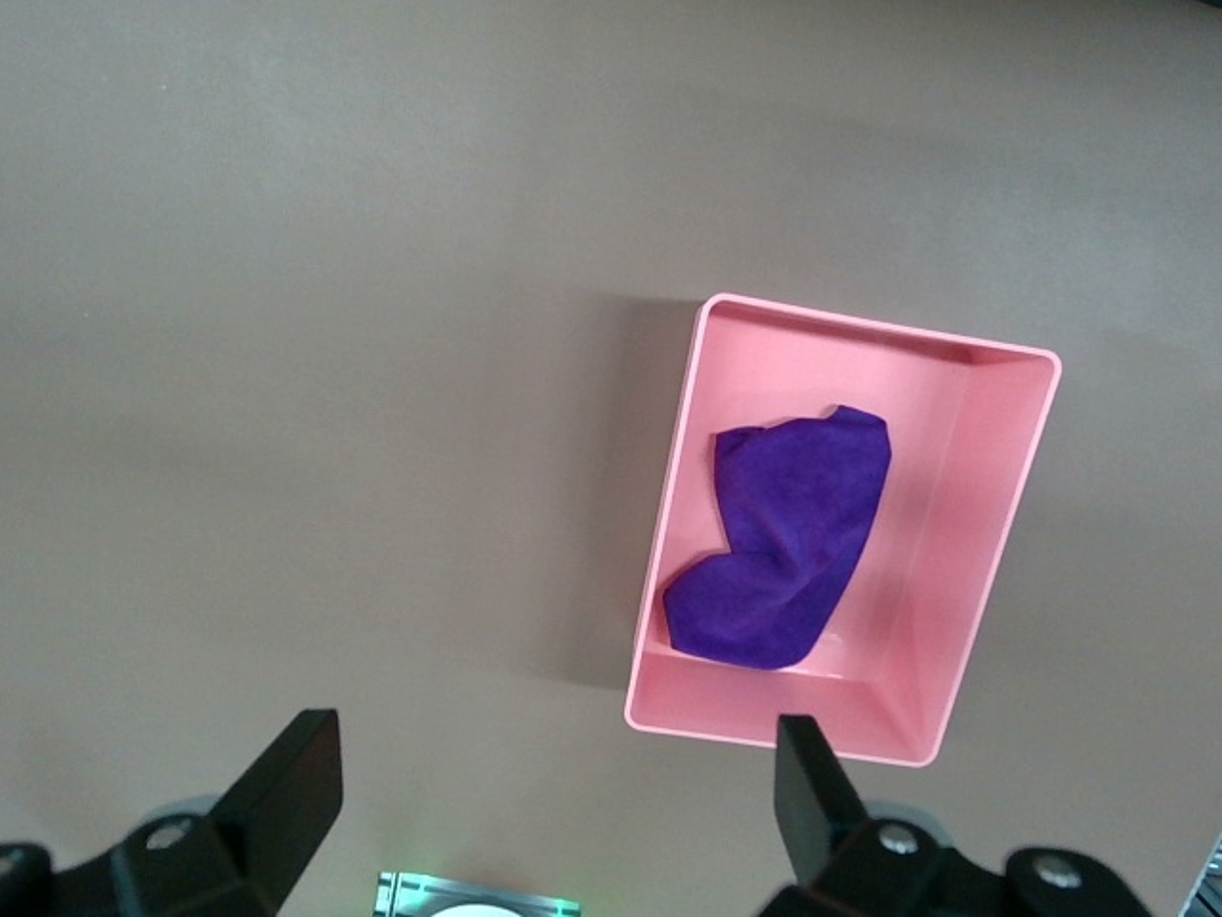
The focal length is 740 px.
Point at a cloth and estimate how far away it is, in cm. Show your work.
Position in the image: (795, 482)
Opposite edges: (732, 664), (815, 418)
Size in the image = sqrt((815 - 732)**2 + (664 - 418)**2) = 260 px
Physical size ~ 21.9 cm
Distance = focal length * physical size / size in the image = 740 * 21.9 / 260 = 62.3 cm
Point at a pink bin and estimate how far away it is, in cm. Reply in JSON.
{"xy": [965, 402], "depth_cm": 57.4}
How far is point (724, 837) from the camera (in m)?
0.691
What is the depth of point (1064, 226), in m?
0.545
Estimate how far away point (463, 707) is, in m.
0.652
